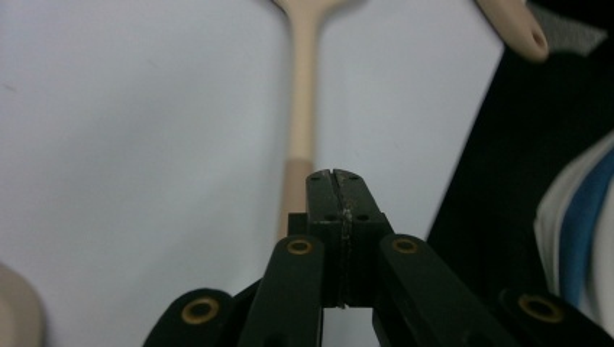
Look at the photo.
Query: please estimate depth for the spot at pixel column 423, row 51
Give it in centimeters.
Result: That's 19.8 cm.
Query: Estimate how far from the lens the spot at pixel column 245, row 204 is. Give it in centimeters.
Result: The spot at pixel column 245, row 204 sits about 14.9 cm away.
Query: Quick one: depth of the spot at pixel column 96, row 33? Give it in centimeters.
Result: That's 16.0 cm.
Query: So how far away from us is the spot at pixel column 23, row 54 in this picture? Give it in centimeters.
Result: 15.1 cm, roughly.
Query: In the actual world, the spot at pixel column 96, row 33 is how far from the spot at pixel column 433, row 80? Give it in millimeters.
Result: 190 mm
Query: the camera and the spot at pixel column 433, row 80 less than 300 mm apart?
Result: yes
